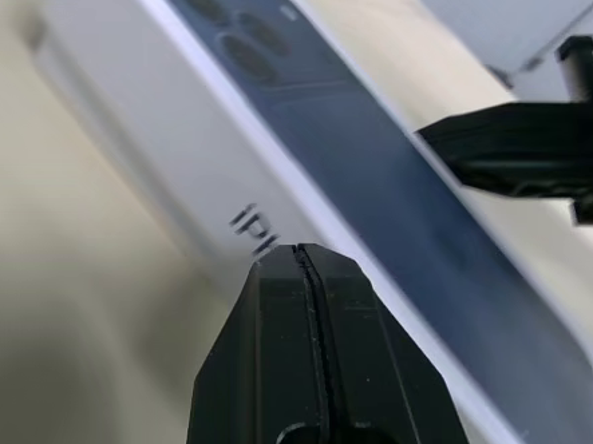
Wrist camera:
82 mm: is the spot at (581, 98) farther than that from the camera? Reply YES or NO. YES
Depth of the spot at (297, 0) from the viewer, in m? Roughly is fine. It's about 0.19 m away.
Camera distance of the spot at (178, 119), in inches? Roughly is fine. The spot at (178, 119) sits about 5 in away.
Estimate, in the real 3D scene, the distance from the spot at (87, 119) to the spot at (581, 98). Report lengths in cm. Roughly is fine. Around 17 cm, point to point.
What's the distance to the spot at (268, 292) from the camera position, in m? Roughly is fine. The depth is 0.07 m.
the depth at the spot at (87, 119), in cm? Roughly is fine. The spot at (87, 119) sits about 14 cm away.
